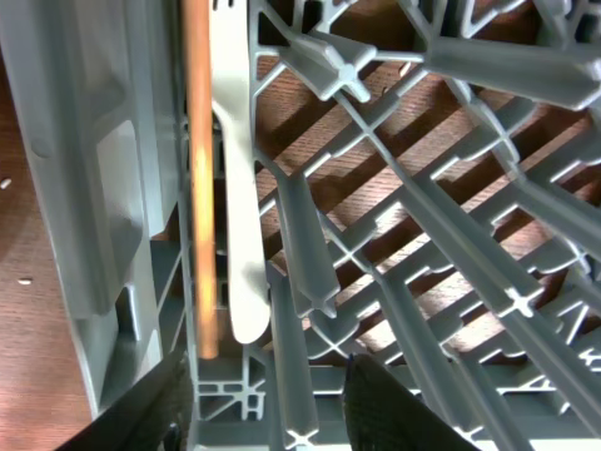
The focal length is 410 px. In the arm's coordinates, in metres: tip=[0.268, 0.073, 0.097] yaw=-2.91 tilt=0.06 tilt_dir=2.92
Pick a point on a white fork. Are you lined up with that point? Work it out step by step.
White fork: at (241, 188)
Spot straight below the gripper: (257, 225)
Offset right in the picture ≈ -0.006 m
Offset up in the picture ≈ 0.017 m
Picture right, in the arm's axes = (cos(yaw), sin(yaw)) = (cos(-2.91), sin(-2.91)) = (-0.973, -0.230)
Picture up, in the arm's axes = (-sin(yaw), cos(yaw)) = (0.230, -0.973)
Move = offset right * picture right + offset up * picture up = -0.006 * (-0.973, -0.230) + 0.017 * (0.230, -0.973) = (0.010, -0.015) m
Target = tip + move = (0.268, 0.073) + (0.010, -0.015) = (0.278, 0.058) m
Distance to move = sqrt(0.010^2 + (-0.015)^2) = 0.018 m
Lined up (within 0.02 m)? 0.018 < 0.02, so yes
